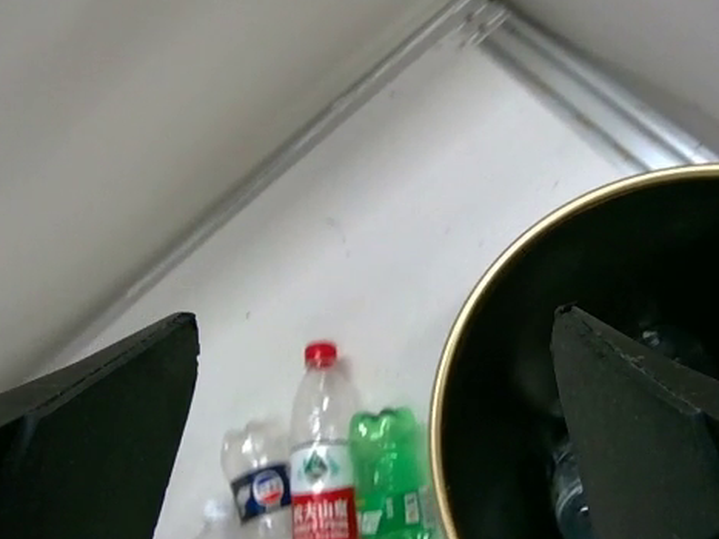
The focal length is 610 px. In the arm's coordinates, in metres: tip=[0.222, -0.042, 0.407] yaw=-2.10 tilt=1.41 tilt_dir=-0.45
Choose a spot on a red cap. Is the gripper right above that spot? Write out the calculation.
Red cap: at (322, 353)
Going straight down, the gripper lands at: (630, 497)
Error right in the picture: about -0.250 m
Error up in the picture: about 0.142 m
Picture right, in the arm's axes = (cos(yaw), sin(yaw)) = (cos(-2.10), sin(-2.10)) = (-0.505, -0.863)
Picture up, in the arm's axes = (-sin(yaw), cos(yaw)) = (0.863, -0.505)
Move = error right * picture right + error up * picture up = -0.250 * (-0.505, -0.863) + 0.142 * (0.863, -0.505) = (0.249, 0.144) m
New position = tip + move = (0.222, -0.042) + (0.249, 0.144) = (0.471, 0.102) m
Distance to move = sqrt(0.249^2 + 0.144^2) = 0.288 m
Lined up (within 0.02 m)? 0.288 >= 0.02, so no
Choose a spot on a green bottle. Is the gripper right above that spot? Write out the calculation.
Green bottle: at (394, 504)
Going straight down, the gripper lands at: (630, 497)
Error right in the picture: about -0.171 m
Error up in the picture: about 0.002 m
Picture right, in the arm's axes = (cos(yaw), sin(yaw)) = (cos(-2.10), sin(-2.10)) = (-0.505, -0.863)
Picture up, in the arm's axes = (-sin(yaw), cos(yaw)) = (0.863, -0.505)
Move = error right * picture right + error up * picture up = -0.171 * (-0.505, -0.863) + 0.002 * (0.863, -0.505) = (0.088, 0.147) m
New position = tip + move = (0.222, -0.042) + (0.088, 0.147) = (0.310, 0.105) m
Distance to move = sqrt(0.088^2 + 0.147^2) = 0.171 m
Lined up (within 0.02 m)? 0.171 >= 0.02, so no
